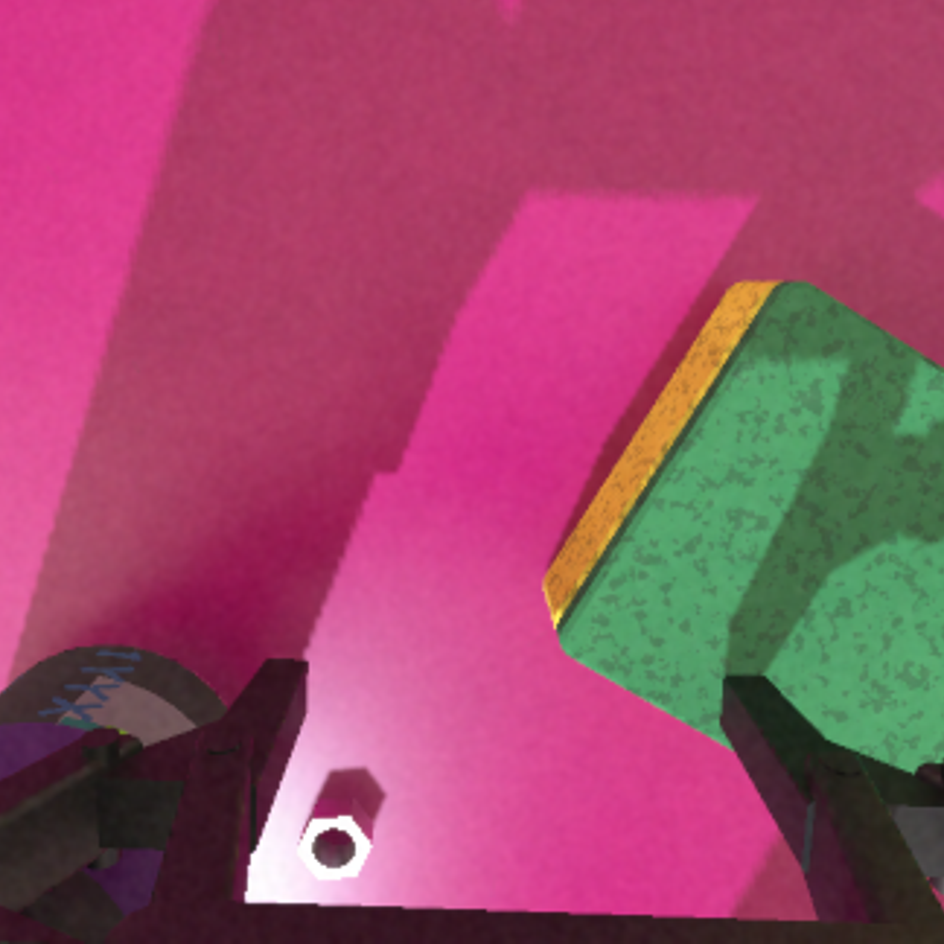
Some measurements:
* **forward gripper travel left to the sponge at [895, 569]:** 0.007m
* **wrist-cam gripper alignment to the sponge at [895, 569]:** 0.063m right; 0.018m up
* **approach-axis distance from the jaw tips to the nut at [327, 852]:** 0.030m
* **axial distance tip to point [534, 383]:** 0.034m
